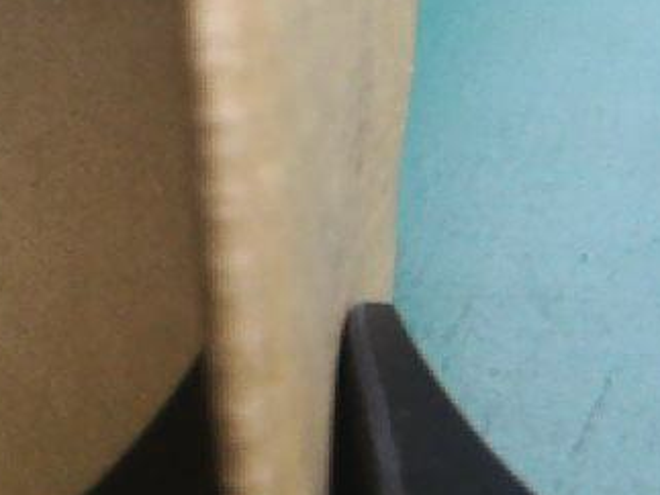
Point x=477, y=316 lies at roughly 33.3 centimetres from the camera.
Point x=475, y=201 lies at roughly 34.5 centimetres from the camera.
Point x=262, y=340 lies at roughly 7.8 centimetres from the camera.
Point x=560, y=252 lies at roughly 33.7 centimetres from the camera.
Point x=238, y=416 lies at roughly 7.9 centimetres from the camera.
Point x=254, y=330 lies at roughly 7.7 centimetres from the camera.
